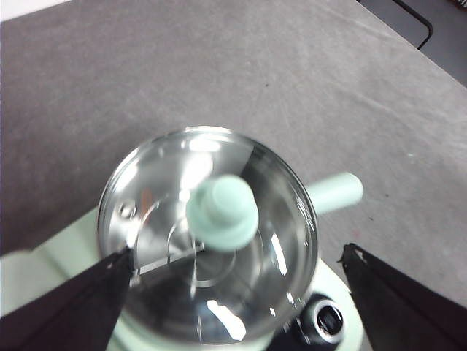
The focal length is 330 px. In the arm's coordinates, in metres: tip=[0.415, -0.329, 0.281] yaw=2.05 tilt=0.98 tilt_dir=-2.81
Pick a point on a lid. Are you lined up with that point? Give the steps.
Lid: pixel (208, 234)
Going straight down, the gripper lands at: (204, 319)
Error right in the image ≈ -0.003 m
Error up in the image ≈ 0.043 m
Image right, in the arm's axes = (cos(yaw), sin(yaw)) = (cos(2.05), sin(2.05)) = (-0.461, 0.887)
Image up, in the arm's axes = (-sin(yaw), cos(yaw)) = (-0.887, -0.461)
Move = error right × image right + error up × image up = -0.003 × (-0.461, 0.887) + 0.043 × (-0.887, -0.461) = (-0.037, -0.022) m
New position = tip + move = (0.415, -0.329) + (-0.037, -0.022) = (0.378, -0.351) m
Length of the move = √((-0.037)² + (-0.022)²) = 0.043 m
Lined up (within 0.02 m)? 0.043 ≥ 0.02, so no
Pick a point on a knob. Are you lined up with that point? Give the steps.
Knob: pixel (220, 212)
Going straight down, the gripper lands at: (204, 319)
Error right in the image ≈ 0.001 m
Error up in the image ≈ 0.049 m
Image right, in the arm's axes = (cos(yaw), sin(yaw)) = (cos(2.05), sin(2.05)) = (-0.461, 0.887)
Image up, in the arm's axes = (-sin(yaw), cos(yaw)) = (-0.887, -0.461)
Move = error right × image right + error up × image up = 0.001 × (-0.461, 0.887) + 0.049 × (-0.887, -0.461) = (-0.044, -0.022) m
New position = tip + move = (0.415, -0.329) + (-0.044, -0.022) = (0.371, -0.351) m
Length of the move = √((-0.044)² + (-0.022)²) = 0.049 m
Lined up (within 0.02 m)? 0.049 ≥ 0.02, so no
